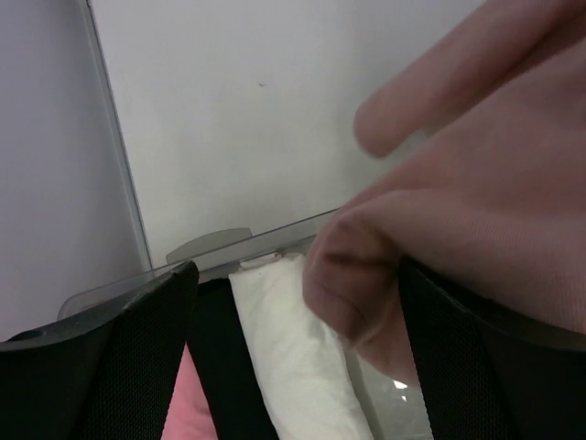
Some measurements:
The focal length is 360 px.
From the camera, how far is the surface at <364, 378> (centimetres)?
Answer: 37.0 centimetres
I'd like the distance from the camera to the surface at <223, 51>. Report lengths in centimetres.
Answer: 39.6 centimetres
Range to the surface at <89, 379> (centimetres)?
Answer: 7.4 centimetres
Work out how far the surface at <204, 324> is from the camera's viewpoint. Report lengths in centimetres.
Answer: 37.5 centimetres
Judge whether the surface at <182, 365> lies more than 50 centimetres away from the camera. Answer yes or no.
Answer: No
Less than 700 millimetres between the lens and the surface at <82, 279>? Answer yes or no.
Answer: Yes
